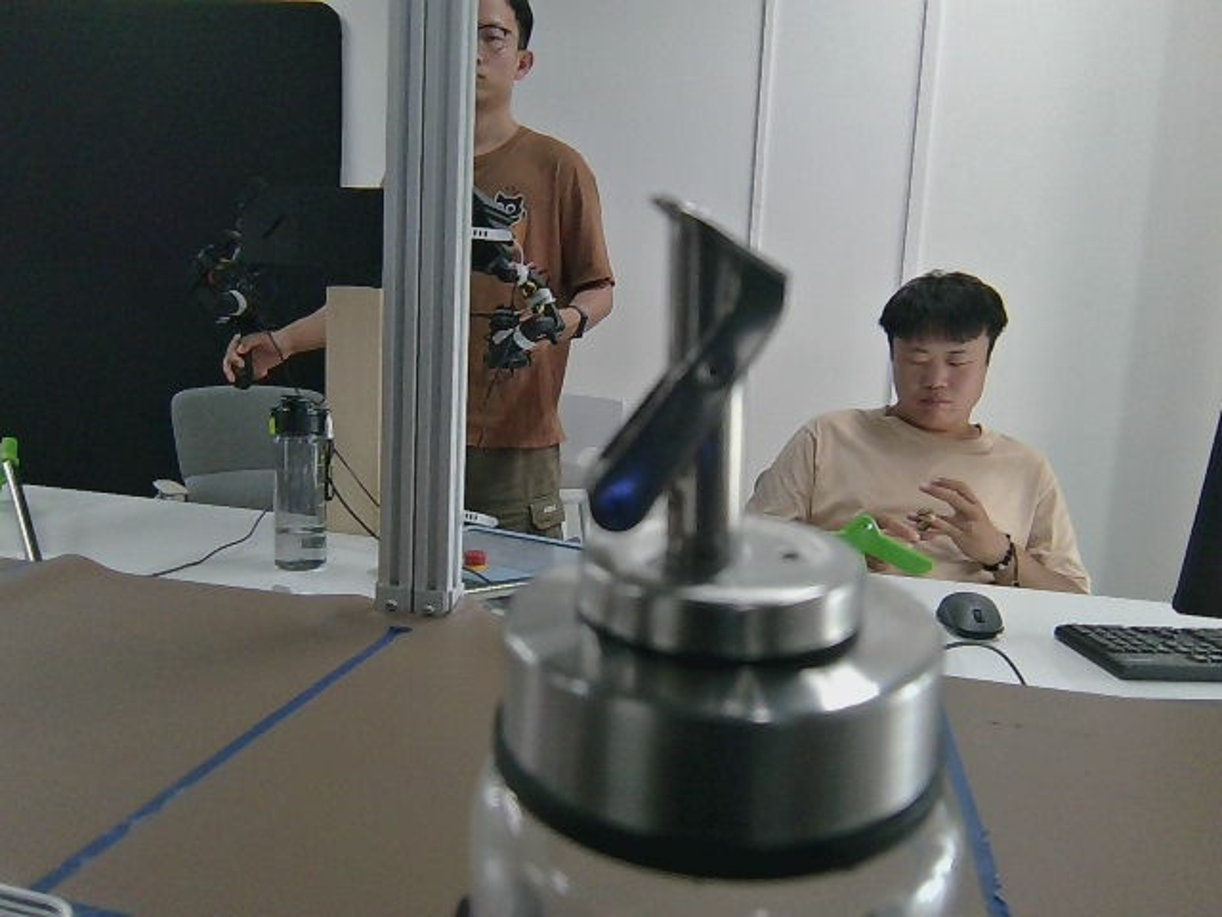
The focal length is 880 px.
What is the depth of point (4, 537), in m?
1.290
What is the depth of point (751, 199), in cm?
250.3
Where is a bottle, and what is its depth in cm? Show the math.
Position in the image: (298, 419)
Opposite edges: (300, 396), (300, 570)
Size in the image = 570 - 396 = 174 px
Real size: about 23.9 cm
Depth = focal length * real size / size in the image = 880 * 23.9 / 174 = 120.9 cm
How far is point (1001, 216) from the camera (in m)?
2.378
